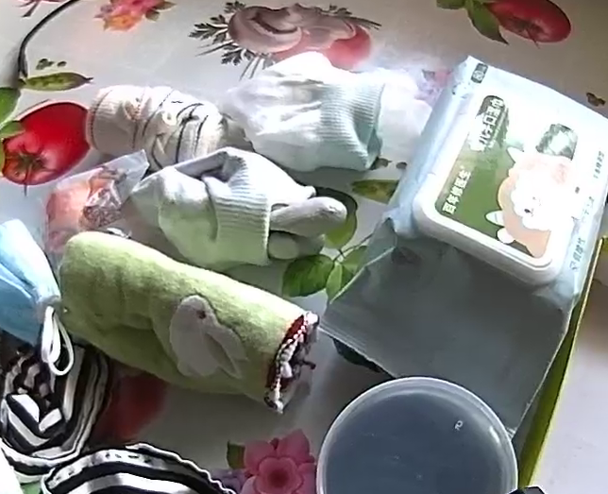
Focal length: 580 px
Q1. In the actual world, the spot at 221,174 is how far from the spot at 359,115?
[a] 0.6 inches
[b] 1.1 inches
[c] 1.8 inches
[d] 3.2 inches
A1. [d] 3.2 inches

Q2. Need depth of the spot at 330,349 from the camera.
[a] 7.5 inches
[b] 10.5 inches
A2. [b] 10.5 inches

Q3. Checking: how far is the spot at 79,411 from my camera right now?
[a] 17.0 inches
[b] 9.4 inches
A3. [b] 9.4 inches

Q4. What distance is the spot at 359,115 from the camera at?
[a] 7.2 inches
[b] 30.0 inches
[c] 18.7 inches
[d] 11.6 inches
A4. [d] 11.6 inches

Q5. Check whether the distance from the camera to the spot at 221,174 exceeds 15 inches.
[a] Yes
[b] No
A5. [b] No

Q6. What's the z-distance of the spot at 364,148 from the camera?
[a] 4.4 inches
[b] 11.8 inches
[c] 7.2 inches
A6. [b] 11.8 inches

